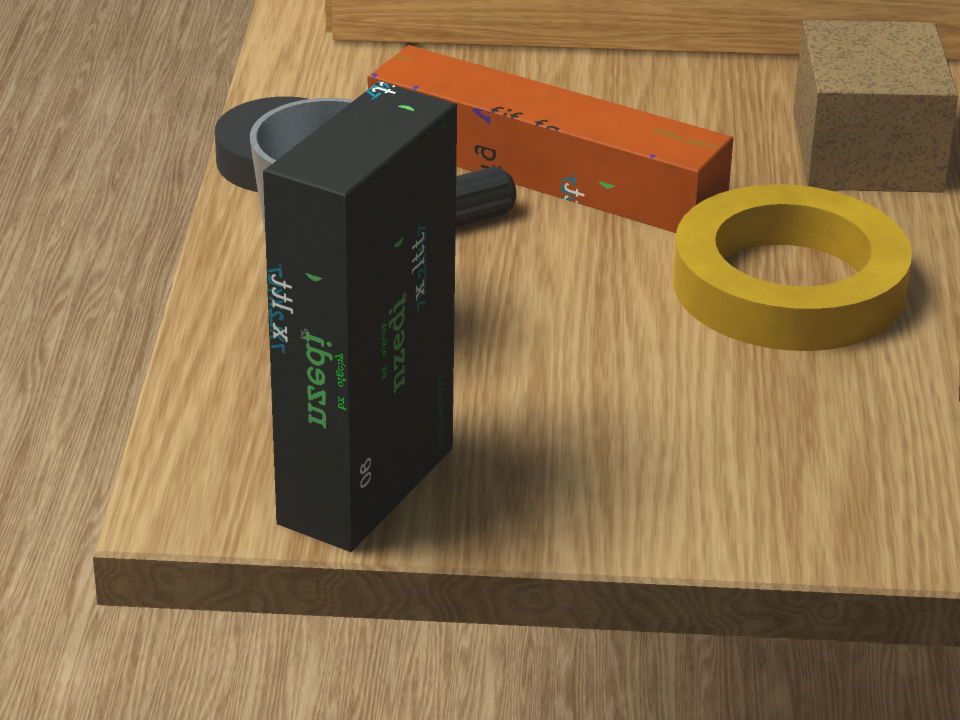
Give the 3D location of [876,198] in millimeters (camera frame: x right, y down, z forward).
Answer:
(207, -84, 1278)

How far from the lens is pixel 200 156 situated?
264.9cm

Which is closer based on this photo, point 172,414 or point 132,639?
point 172,414

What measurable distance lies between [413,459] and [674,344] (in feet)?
0.554

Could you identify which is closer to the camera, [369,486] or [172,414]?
[369,486]

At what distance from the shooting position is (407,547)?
103.3 cm

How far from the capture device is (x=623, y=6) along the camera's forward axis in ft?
4.564

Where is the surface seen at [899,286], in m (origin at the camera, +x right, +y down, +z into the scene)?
(0.201, -0.035, 1.170)

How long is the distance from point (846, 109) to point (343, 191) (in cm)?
40.9

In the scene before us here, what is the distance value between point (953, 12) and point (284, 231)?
0.571m

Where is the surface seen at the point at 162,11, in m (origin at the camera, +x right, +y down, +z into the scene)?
(-0.381, -0.418, 2.934)

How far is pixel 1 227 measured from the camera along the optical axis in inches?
99.27

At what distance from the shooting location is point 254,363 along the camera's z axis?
45.02 inches

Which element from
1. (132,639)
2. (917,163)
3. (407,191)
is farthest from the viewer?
(132,639)

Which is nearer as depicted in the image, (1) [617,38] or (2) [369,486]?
(2) [369,486]

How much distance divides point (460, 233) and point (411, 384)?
22.4 cm

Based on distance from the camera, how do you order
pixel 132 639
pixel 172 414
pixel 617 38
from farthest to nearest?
pixel 132 639
pixel 617 38
pixel 172 414

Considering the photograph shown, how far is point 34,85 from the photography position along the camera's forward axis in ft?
9.104

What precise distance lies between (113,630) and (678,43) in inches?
32.90

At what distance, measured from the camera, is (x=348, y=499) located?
39.89 inches

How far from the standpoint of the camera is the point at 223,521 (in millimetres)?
1046

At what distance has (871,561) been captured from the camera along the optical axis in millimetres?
1031

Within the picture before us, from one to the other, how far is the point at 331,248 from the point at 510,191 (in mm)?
309
